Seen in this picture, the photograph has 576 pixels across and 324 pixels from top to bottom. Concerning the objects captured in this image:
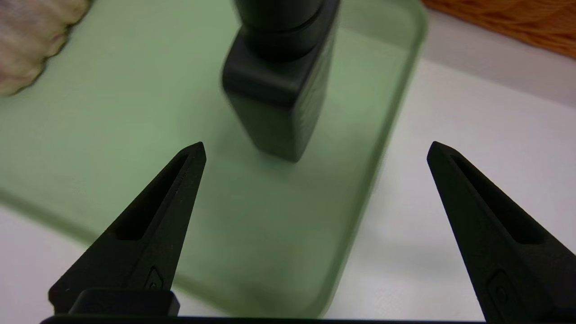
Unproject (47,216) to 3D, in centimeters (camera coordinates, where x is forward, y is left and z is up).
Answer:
(21.0, 17.6, -3.8)

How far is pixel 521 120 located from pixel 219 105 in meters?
0.23

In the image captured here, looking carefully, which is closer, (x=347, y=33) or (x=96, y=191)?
(x=96, y=191)

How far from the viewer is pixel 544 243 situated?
0.236ft

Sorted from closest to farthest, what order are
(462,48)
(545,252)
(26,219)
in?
(545,252) → (26,219) → (462,48)

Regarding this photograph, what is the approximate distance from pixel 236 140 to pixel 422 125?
0.14 meters

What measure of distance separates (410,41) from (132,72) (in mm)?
226

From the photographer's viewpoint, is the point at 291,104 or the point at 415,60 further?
the point at 415,60

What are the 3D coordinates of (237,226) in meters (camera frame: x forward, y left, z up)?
(0.205, 0.037, -0.044)

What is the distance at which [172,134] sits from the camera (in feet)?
0.73

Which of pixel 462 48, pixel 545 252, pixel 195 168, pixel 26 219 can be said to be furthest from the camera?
pixel 462 48

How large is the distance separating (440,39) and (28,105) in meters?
0.34

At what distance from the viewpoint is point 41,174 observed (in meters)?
0.22

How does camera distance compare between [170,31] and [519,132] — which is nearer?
[519,132]

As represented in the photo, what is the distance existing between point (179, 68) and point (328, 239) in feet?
0.58

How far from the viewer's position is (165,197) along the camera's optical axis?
3.44 inches

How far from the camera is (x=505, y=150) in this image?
0.22 meters

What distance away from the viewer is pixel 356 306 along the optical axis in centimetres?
19.3

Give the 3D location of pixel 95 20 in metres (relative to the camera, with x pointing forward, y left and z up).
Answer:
(0.248, 0.167, 0.123)

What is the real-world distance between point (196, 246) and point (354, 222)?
4.36 inches

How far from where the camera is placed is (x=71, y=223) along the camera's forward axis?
0.682 feet

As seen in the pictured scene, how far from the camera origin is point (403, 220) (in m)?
0.21

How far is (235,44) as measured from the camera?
0.12 metres
